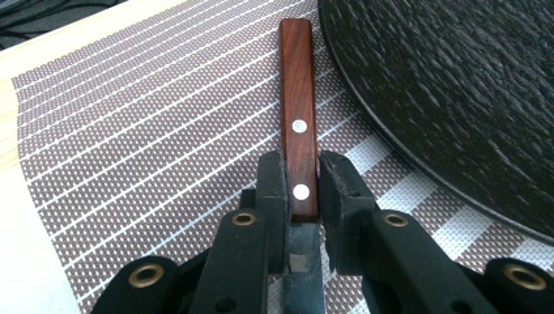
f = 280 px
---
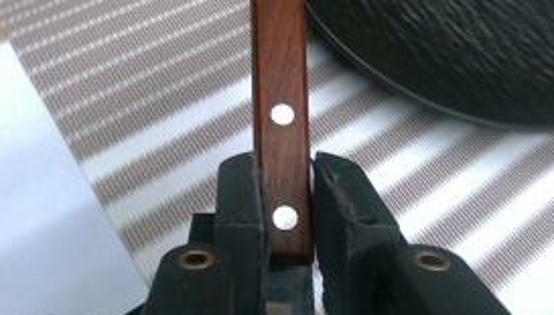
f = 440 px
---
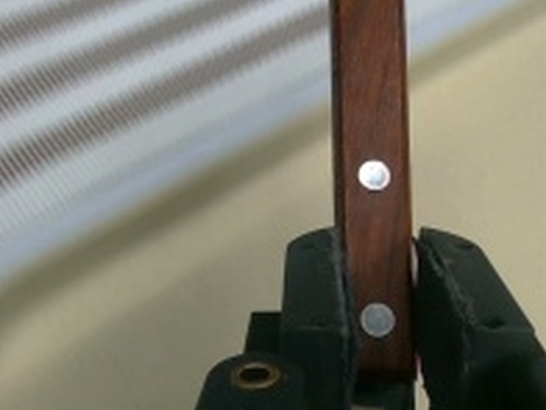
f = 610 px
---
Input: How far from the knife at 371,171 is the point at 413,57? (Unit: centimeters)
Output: 12.3
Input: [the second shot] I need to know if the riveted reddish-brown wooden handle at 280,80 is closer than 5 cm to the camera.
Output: no
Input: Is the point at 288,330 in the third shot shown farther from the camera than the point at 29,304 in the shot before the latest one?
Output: no
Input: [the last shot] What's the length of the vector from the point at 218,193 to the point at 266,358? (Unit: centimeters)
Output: 11.1
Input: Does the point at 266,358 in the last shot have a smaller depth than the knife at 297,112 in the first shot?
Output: yes
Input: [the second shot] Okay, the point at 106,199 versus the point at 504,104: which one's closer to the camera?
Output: point at 106,199
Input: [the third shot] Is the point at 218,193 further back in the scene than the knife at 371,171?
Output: yes
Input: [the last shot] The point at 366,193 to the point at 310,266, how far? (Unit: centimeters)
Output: 1.6
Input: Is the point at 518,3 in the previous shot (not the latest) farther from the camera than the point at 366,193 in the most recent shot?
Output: yes
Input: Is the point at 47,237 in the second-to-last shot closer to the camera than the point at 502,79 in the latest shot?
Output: yes
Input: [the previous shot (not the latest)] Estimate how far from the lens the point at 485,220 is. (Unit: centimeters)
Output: 19.5
